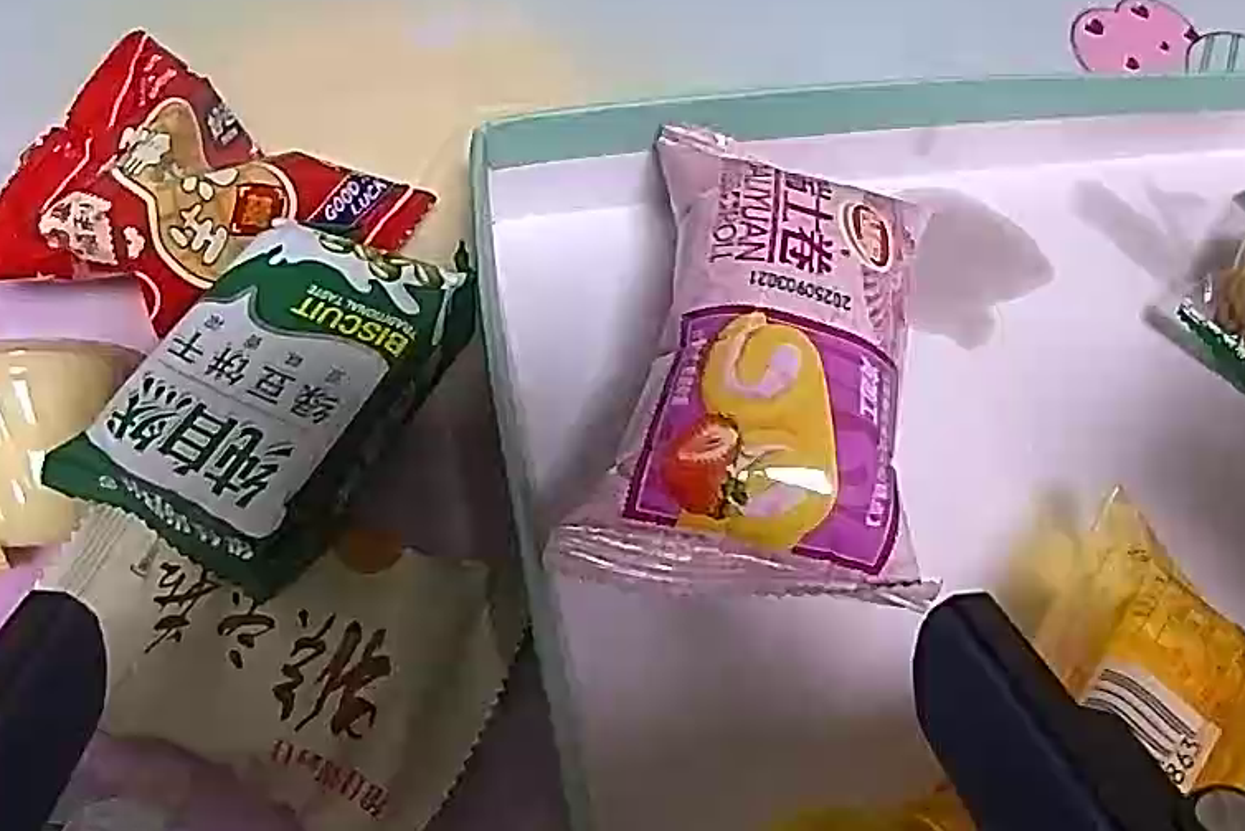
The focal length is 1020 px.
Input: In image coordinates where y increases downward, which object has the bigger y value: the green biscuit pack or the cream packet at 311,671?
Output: the cream packet
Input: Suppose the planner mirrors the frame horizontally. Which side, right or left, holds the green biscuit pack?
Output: right
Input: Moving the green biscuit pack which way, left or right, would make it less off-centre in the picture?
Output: right
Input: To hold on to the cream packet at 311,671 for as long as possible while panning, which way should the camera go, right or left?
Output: left
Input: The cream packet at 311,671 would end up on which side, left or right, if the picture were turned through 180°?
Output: right
